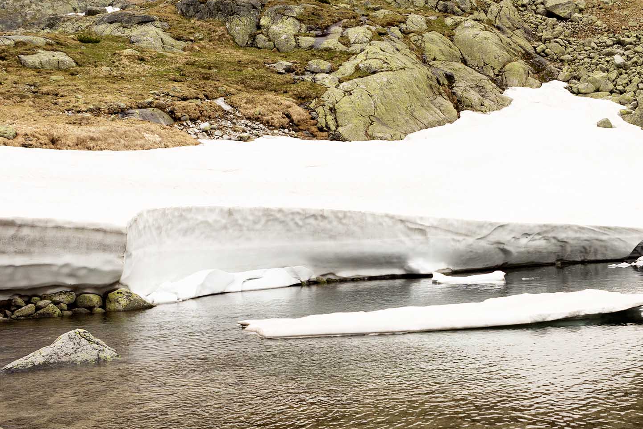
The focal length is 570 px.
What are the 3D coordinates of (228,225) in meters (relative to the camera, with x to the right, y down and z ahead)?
(-3.98, 0.51, 28.32)

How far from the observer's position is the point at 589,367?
12821mm

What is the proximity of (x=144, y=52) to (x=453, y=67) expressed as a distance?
1132 inches

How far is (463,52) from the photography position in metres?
62.9

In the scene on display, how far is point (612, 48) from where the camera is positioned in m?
68.1

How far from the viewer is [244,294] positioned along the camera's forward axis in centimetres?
2826

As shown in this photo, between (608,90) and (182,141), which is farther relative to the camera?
(608,90)

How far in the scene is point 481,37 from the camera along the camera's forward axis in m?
63.7

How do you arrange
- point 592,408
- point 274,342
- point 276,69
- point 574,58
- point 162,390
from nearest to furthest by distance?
1. point 592,408
2. point 162,390
3. point 274,342
4. point 276,69
5. point 574,58

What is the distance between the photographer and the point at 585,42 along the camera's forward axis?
71.2 meters

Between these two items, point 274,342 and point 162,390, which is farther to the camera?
point 274,342

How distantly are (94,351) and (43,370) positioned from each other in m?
1.19

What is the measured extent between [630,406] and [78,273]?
21347mm

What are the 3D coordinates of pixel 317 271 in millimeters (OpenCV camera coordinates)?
(38, 2935, 30509)

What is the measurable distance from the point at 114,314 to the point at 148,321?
2743mm

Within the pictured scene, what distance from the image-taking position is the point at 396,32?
60.6 meters

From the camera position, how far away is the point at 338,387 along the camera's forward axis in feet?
42.4

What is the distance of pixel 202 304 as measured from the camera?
84.9 feet

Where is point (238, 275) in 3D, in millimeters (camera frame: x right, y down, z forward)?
(-3654, 2927, 29195)

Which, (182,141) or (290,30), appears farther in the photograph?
(290,30)

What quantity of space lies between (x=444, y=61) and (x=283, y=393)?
52.1m

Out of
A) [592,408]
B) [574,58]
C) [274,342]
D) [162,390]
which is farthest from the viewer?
[574,58]

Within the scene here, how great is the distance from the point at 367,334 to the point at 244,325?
14.2 feet
